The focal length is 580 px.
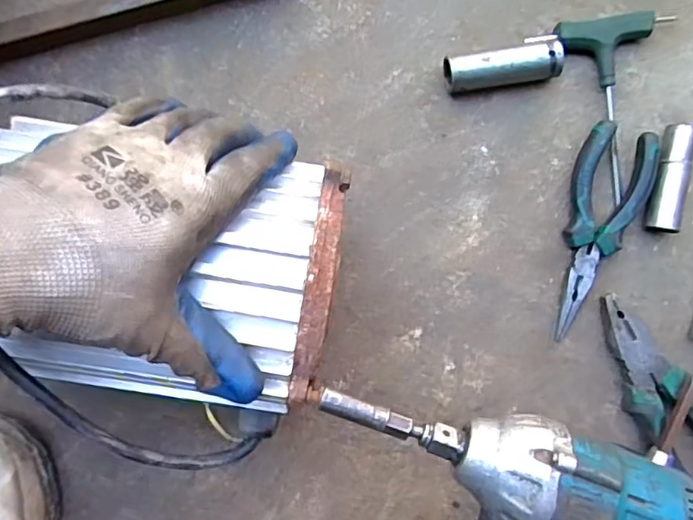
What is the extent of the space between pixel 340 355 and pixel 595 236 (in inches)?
8.17

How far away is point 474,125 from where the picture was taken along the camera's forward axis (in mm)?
425

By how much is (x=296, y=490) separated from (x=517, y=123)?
12.69 inches

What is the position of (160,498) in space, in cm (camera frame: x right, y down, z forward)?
(-14.0, 18.0, 43.9)

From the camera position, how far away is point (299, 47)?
1.363ft

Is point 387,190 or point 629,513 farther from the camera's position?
point 387,190

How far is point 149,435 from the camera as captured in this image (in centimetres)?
43.3

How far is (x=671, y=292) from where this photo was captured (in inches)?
17.46

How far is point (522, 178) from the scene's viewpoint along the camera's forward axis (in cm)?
43.2

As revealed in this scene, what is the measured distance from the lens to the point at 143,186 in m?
0.246

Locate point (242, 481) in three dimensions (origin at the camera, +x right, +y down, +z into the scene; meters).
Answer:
(-0.079, 0.169, 0.442)

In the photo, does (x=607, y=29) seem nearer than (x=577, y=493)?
No

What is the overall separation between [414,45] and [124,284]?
28.2 centimetres

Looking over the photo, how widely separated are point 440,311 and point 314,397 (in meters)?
0.161

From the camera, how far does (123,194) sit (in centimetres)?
24.1

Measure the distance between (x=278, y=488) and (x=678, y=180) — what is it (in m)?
0.370

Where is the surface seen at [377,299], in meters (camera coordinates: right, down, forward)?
(0.024, 0.029, 0.436)

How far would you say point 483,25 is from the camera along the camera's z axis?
417mm

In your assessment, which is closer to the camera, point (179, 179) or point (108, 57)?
point (179, 179)

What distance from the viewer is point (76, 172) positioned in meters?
0.241

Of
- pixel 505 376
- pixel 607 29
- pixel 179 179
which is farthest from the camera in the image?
pixel 505 376

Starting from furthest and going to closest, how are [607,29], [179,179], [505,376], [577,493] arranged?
1. [505,376]
2. [607,29]
3. [577,493]
4. [179,179]

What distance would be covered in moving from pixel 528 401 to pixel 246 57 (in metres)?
0.332
